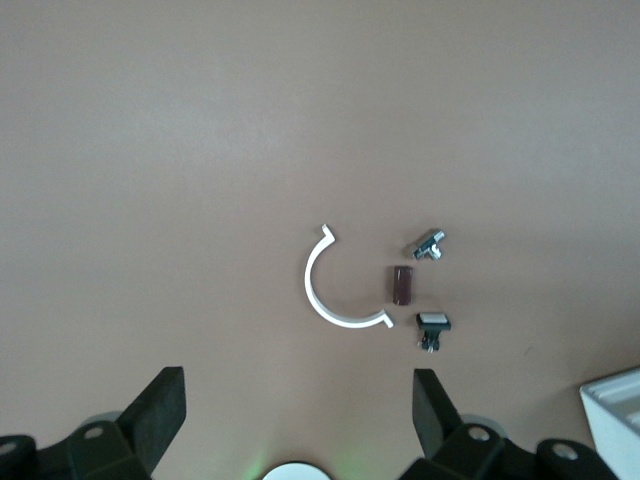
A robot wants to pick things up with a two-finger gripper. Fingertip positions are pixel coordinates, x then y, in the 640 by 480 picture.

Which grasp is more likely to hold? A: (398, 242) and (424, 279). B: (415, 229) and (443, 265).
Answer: B

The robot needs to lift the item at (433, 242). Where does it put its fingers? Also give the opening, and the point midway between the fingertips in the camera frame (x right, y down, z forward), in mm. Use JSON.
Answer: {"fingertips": [[419, 233], [439, 261]], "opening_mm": 58, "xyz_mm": [173, 5, 630]}

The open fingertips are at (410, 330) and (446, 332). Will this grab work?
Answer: Yes

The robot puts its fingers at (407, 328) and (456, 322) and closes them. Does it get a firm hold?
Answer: Yes

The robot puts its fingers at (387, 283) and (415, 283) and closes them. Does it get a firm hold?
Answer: Yes

